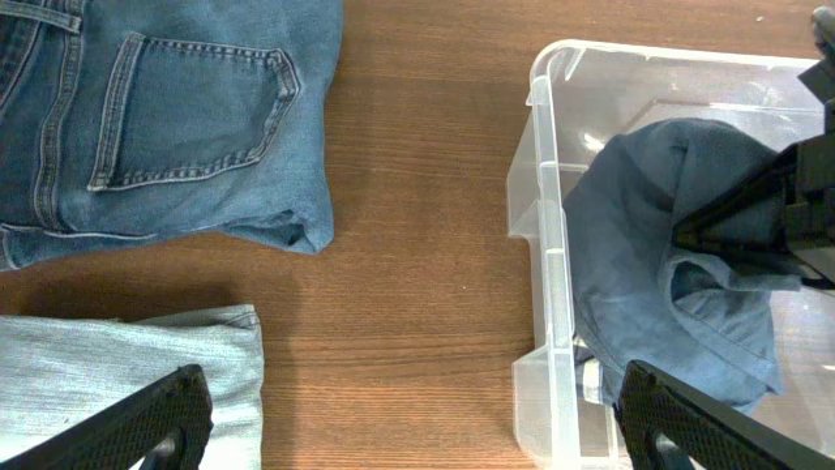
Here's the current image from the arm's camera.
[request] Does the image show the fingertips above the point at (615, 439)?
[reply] Yes.
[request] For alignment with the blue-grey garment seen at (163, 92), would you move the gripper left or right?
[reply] Left.
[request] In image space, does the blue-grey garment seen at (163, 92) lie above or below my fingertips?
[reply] Above.
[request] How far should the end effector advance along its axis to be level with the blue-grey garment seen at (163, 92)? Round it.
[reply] 29 cm.
